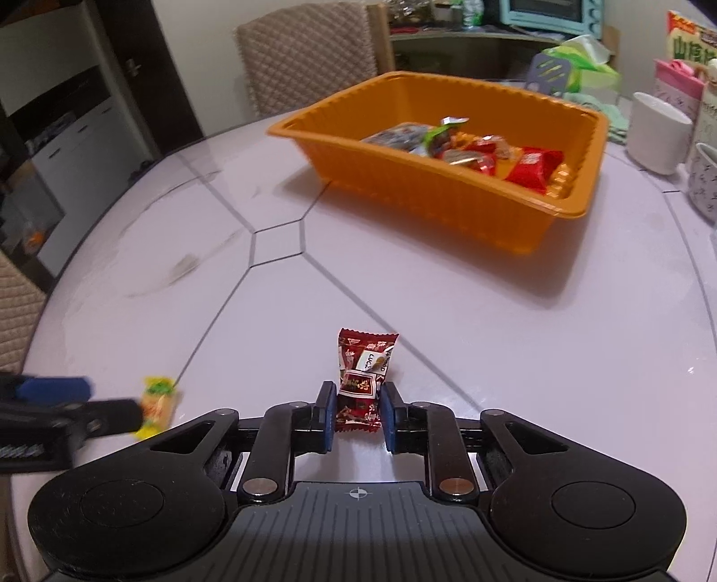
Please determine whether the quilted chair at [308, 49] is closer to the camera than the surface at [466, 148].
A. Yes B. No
B
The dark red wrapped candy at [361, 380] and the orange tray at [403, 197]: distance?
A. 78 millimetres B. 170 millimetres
B
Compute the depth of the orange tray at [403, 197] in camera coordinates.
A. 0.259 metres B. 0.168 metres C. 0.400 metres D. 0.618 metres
A
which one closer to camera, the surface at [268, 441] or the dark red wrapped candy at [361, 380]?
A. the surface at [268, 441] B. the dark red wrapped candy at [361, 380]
A
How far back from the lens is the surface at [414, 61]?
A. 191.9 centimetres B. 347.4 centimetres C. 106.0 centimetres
C
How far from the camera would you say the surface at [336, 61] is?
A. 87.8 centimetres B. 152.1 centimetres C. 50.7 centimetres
A
